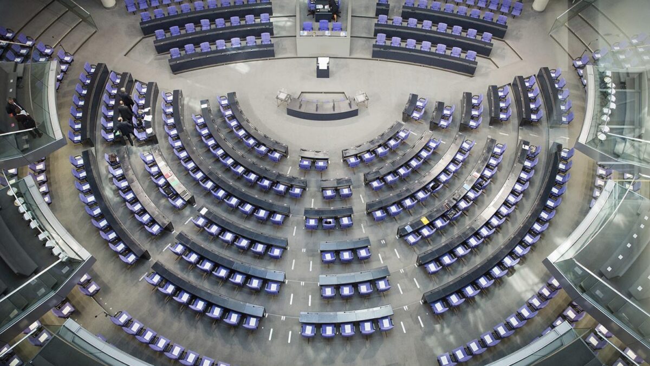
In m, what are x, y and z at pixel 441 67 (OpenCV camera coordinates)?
(6.64, -6.59, 24.64)

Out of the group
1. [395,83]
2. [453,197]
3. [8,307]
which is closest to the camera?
[8,307]

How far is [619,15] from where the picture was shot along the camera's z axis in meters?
24.5

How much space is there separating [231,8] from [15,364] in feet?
68.7

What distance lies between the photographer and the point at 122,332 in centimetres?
1592

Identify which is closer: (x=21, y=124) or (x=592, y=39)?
(x=21, y=124)

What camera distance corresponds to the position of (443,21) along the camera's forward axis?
26219 millimetres

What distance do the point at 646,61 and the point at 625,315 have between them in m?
13.0

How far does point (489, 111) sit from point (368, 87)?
6522 mm

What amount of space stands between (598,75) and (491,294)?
1090cm

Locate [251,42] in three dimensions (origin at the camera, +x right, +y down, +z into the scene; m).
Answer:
(-4.27, -8.11, 24.94)

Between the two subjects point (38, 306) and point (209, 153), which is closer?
point (38, 306)

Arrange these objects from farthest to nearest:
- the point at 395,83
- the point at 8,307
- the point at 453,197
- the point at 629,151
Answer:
the point at 395,83, the point at 453,197, the point at 629,151, the point at 8,307

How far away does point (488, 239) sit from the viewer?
18266 millimetres

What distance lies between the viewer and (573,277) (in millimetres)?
13672

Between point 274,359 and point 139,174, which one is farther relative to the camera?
point 139,174

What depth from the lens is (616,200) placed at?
15.0 metres

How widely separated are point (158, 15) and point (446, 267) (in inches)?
859

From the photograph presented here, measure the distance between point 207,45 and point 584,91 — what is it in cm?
2071

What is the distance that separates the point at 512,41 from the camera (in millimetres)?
25625

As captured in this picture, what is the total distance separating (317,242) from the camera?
60.5 ft

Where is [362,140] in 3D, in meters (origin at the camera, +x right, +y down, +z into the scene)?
(1.89, -2.17, 21.92)

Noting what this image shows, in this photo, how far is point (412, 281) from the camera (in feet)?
56.9
